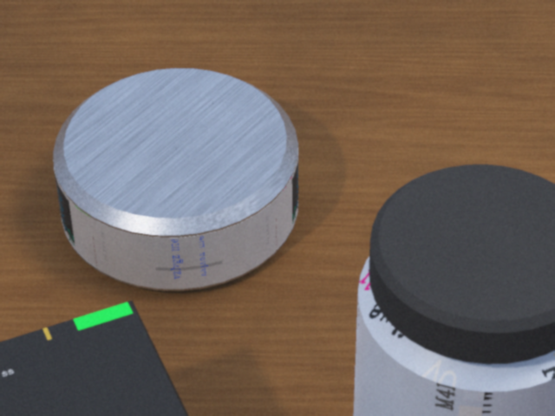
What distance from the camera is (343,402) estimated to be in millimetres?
532

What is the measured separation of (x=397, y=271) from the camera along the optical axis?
15.16 inches

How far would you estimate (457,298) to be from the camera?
379 millimetres

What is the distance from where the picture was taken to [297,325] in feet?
1.825

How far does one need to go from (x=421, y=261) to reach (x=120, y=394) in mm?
110

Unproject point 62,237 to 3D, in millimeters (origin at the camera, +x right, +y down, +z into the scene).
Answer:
(-76, 10, 587)

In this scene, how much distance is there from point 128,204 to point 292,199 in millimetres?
60

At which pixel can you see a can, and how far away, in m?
[177,178], 0.557 m

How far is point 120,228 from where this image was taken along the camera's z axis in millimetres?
546

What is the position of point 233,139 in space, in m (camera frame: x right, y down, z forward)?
(-0.015, -0.024, 0.571)

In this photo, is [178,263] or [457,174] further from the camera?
[178,263]

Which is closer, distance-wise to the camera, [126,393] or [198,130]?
[126,393]

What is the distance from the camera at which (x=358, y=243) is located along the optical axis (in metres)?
0.583

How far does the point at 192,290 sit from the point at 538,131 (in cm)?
15.1

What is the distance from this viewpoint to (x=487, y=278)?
0.383 metres

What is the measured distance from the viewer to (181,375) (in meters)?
0.541

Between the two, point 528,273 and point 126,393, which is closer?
point 528,273

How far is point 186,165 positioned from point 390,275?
7.41 inches
